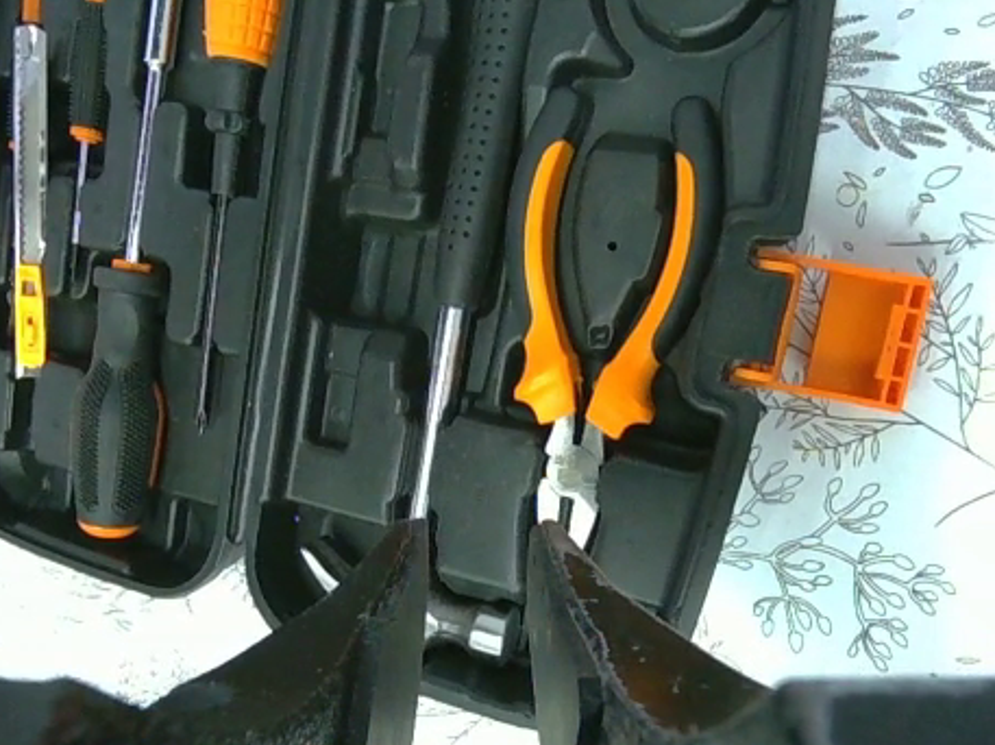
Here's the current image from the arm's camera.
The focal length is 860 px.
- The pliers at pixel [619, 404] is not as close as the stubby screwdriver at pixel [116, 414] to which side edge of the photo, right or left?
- left
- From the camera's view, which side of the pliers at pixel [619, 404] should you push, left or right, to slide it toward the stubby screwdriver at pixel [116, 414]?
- right
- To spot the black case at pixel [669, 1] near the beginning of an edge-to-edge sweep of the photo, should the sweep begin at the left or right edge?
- right
